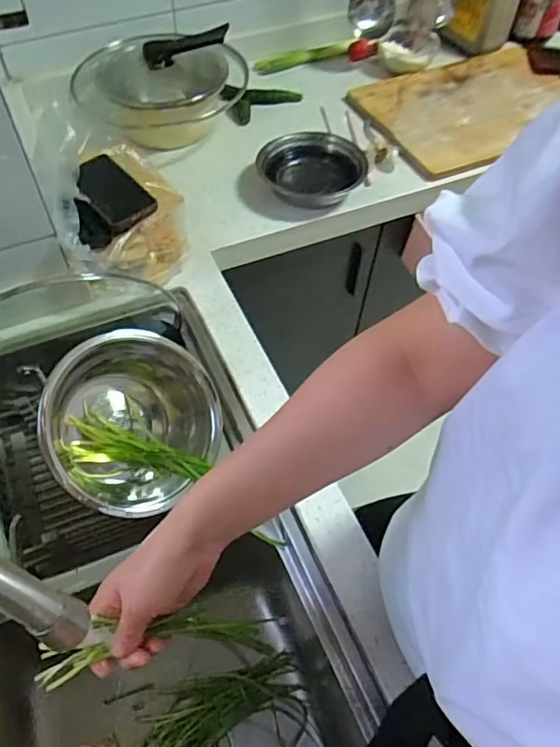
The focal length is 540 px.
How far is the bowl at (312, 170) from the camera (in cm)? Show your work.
Edge pixels: (256, 170), (368, 170)
Physical size ≈ 18.3 cm
Size in pixels = 368 − 256 = 112 px
Depth = focal length × physical size ÷ size in pixels = 540 × 18.3 ÷ 112 = 88.2 cm
